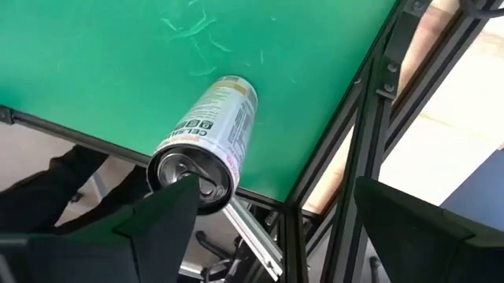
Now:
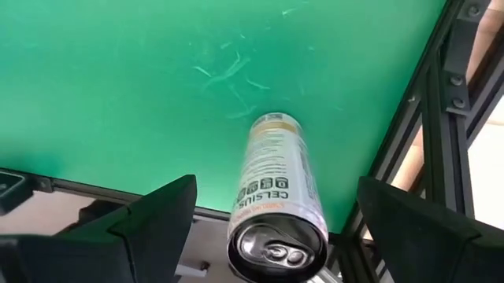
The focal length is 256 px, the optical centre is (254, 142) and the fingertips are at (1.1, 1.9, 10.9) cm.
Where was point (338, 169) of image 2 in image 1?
[286, 140]
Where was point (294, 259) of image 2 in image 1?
[205, 190]
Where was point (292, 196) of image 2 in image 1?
[210, 135]
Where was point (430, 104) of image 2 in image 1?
[368, 87]
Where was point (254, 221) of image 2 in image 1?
[174, 151]
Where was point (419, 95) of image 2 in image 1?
[363, 78]
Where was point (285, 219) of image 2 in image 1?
[201, 153]
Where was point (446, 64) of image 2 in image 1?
[386, 51]
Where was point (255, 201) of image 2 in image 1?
[176, 135]
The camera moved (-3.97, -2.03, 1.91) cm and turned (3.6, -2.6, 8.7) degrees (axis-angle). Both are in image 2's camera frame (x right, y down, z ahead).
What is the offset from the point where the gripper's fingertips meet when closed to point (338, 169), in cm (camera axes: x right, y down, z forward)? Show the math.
In image 1: (286, 140)
Lens distortion: small
Corrected for the turn = (286, 140) rotated by (-3.6, 2.6, -8.7) degrees = (298, 150)
Shift in x = 298 - 338 = -40 px
Pixels from centre = 298 - 254 = 44 px
Depth = (focal length * move right - pixels from centre * move ahead) / shift = (256 * (-3.97) - 44 * 1.91) / (-40) = (-1016.32 - 84.04) / (-40) = -1100.36 / (-40) = 27.5 cm
Right of the camera = (x - centre x) * depth / focal length = (338 - 254) * 27.5 / 256 = 9.0 cm
Down from the camera = (y - centre y) * depth / focal length = (169 - 142) * 27.5 / 256 = 2.9 cm
Offset = (right, down, depth) - fingertips = (9.0, 2.9, 27.5) - (1.1, 1.9, 10.9) = (7.9, 1.0, 16.6) cm
Between the fingers? no
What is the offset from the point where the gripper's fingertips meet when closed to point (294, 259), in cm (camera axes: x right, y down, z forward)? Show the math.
In image 1: (205, 190)
Lens distortion: small
Corrected for the turn = (205, 190) rotated by (-3.6, 2.6, -8.7) degrees = (225, 212)
Shift in x = 225 - 294 = -69 px
Pixels from centre = 225 - 254 = -29 px
Depth = (focal length * move right - pixels from centre * move ahead) / shift = (256 * (-3.97) - (-29) * 1.91) / (-69) = (-1016.32 - (-55.39)) / (-69) = -960.93 / (-69) = 13.9 cm
Right of the camera = (x - centre x) * depth / focal length = (294 - 254) * 13.9 / 256 = 2.2 cm
Down from the camera = (y - centre y) * depth / focal length = (259 - 142) * 13.9 / 256 = 6.4 cm
Offset = (right, down, depth) - fingertips = (2.2, 6.4, 13.9) - (1.1, 1.9, 10.9) = (1.1, 4.5, 3.0) cm
Between the fingers? no
